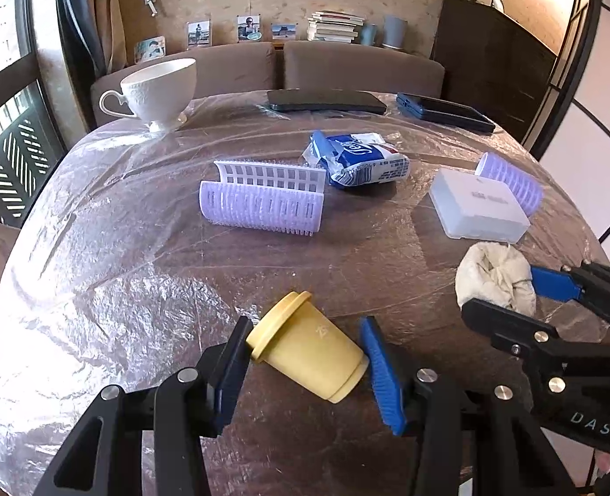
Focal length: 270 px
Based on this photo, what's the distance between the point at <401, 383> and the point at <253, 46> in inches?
51.9 in.
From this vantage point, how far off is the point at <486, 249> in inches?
5.3 in.
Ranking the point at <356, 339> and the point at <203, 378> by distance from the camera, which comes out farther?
The point at <356, 339>.
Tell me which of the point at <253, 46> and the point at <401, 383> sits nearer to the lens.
The point at <401, 383>.
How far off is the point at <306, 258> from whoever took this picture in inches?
6.1 in.
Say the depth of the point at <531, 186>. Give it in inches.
7.2 in.
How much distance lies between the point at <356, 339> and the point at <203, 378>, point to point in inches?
3.1 in.
